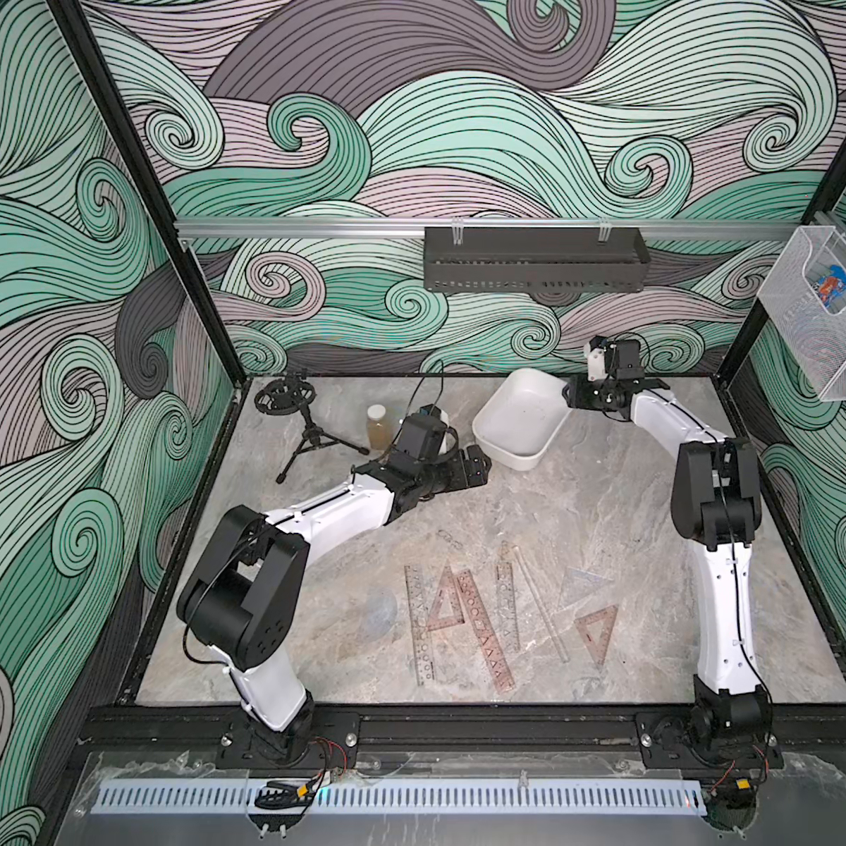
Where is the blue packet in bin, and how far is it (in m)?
(837, 280), 0.851 m
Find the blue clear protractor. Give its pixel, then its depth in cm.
(381, 608), 88.3 cm
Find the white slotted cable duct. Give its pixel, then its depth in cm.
(659, 796), 71.2 cm
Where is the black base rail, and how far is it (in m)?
(107, 728), 0.763 m
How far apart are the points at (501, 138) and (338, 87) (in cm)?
27.4
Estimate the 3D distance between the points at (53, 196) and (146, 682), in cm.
73.3
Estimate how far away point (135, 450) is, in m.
0.891
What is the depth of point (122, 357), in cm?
85.9
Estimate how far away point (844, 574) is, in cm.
90.2
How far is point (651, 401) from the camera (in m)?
0.793
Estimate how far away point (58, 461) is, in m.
0.718
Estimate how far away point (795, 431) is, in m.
1.032
